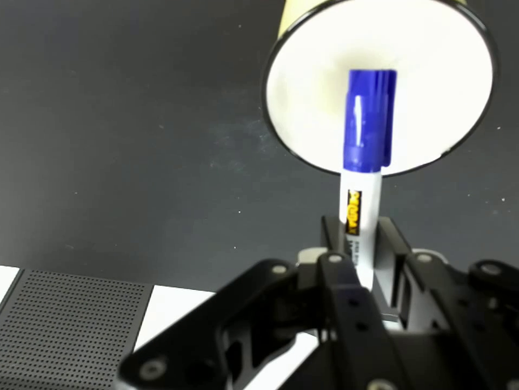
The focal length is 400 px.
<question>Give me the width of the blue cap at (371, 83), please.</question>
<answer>About 0.017 m</answer>
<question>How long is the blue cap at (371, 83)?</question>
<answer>About 0.036 m</answer>
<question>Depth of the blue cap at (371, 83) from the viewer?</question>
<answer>About 0.139 m</answer>
